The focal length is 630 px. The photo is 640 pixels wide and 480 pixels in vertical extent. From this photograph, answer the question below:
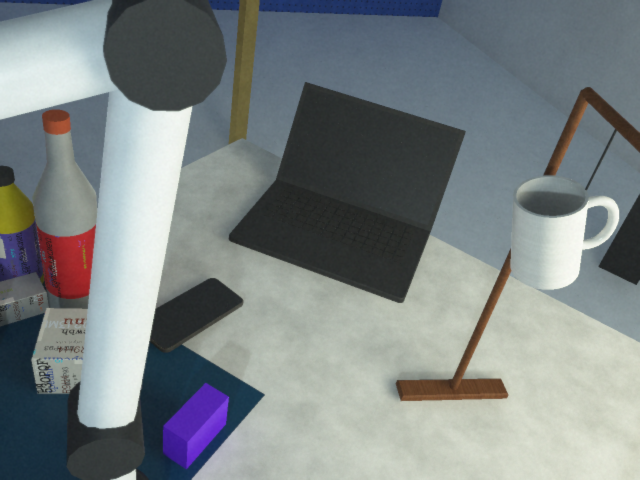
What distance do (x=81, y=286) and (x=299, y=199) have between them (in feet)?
1.511

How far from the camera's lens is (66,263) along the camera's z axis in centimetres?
82.2

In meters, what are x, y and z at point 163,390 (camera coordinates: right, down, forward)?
(-0.204, 0.196, 0.816)

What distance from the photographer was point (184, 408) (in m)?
0.735

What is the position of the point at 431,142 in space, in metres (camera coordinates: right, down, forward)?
(0.206, -0.180, 1.155)

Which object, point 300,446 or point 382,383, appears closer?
point 300,446

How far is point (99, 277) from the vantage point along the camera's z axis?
0.451 metres

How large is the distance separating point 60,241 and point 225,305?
25.7 cm

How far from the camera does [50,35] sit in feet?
1.093

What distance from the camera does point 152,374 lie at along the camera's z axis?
2.734ft

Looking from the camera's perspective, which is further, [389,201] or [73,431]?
[389,201]

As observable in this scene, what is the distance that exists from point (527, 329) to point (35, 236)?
0.766m

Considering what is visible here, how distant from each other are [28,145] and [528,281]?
2.340 metres

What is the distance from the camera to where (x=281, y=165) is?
4.022 ft

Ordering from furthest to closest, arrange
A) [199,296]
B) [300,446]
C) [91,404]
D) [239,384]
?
[199,296] → [239,384] → [300,446] → [91,404]

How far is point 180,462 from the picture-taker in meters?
0.734

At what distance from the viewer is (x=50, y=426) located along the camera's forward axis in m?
0.751
